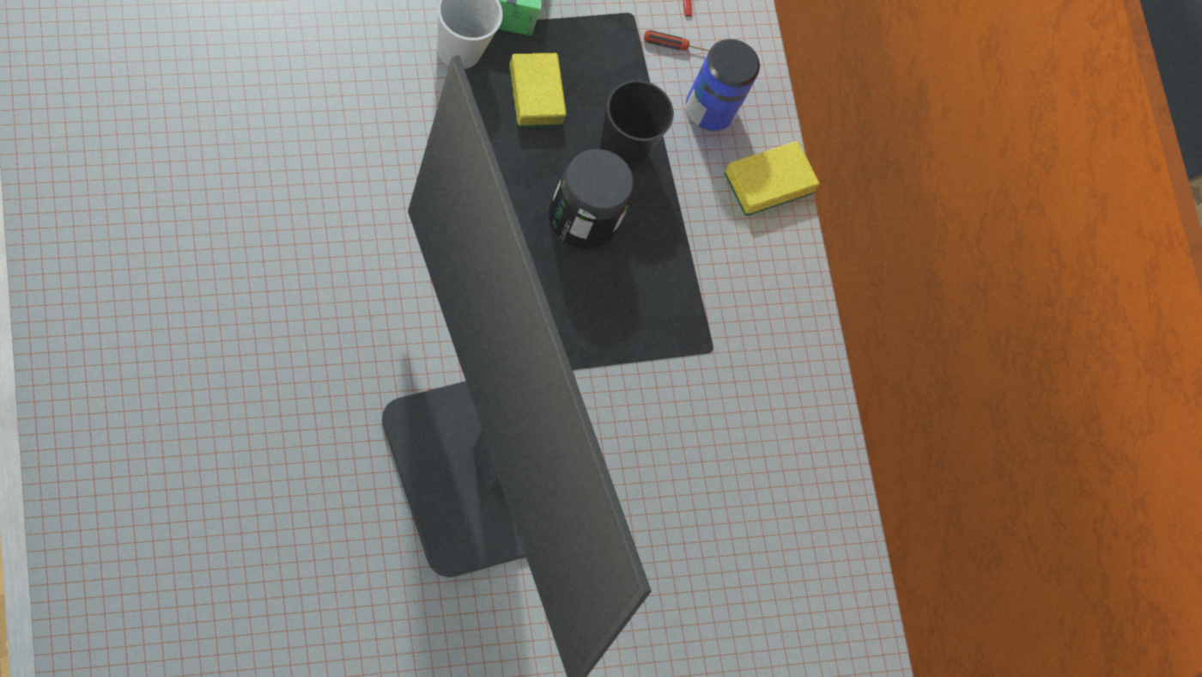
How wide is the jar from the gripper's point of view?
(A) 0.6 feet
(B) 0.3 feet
(B)
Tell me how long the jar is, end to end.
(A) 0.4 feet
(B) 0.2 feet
(A)
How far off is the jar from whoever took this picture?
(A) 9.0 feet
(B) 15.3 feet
(A)
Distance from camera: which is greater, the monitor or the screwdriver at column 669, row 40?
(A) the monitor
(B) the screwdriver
(B)
